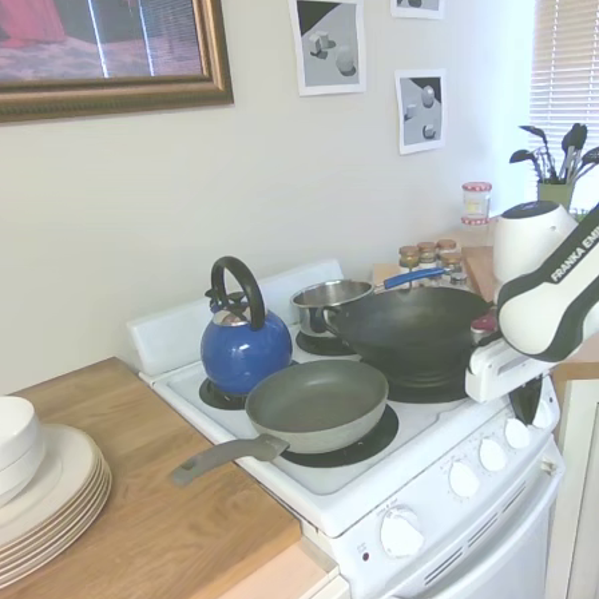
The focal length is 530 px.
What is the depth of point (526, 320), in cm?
54.2
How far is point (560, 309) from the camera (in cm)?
51.6
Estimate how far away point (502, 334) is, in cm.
69.6
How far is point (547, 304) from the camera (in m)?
0.523
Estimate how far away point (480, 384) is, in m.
0.695
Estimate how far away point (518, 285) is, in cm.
55.0
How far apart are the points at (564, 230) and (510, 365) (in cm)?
20.2
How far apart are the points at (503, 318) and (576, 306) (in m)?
0.084
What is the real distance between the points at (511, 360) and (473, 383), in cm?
5.9
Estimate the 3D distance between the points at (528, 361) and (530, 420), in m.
0.121
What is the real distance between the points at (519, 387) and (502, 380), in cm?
5.5
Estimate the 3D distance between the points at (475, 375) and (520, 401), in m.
0.120
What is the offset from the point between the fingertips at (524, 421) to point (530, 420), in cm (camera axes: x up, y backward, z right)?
0.5, 1.4, 0.3
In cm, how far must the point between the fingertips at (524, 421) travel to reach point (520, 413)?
2.8
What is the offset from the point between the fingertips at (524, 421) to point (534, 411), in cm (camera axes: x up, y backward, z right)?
2.0, 1.8, 0.8
